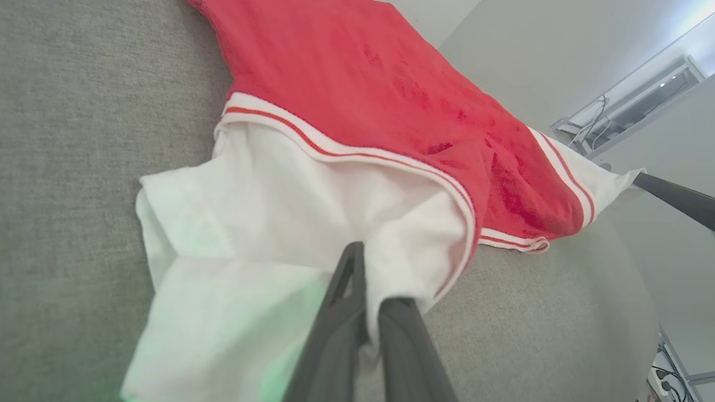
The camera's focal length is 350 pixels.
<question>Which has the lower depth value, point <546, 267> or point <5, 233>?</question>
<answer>point <5, 233></answer>
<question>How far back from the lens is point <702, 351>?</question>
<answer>98 cm</answer>
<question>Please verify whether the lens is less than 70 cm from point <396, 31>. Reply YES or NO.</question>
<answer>YES</answer>
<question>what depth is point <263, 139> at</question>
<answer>16 cm</answer>
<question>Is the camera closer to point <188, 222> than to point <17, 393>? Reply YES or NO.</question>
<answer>NO</answer>
